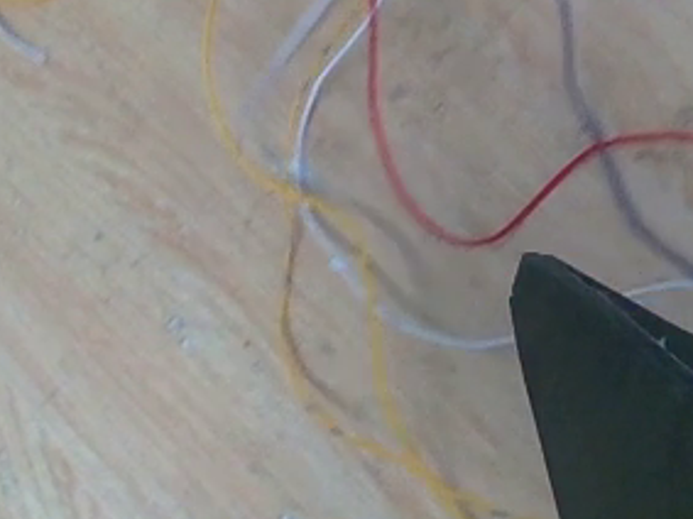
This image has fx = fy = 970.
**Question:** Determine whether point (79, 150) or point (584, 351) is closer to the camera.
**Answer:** point (584, 351)

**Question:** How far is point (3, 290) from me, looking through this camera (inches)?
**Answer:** Its depth is about 12.3 inches.

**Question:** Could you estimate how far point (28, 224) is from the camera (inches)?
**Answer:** It's 12.5 inches away.

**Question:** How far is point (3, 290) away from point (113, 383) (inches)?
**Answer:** Roughly 2.0 inches in a straight line.

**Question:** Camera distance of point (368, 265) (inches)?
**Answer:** 12.2 inches, roughly.

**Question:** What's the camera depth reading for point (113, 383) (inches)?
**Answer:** Roughly 11.9 inches from the viewpoint.

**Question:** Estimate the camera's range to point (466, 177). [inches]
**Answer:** Looks like 12.4 inches.

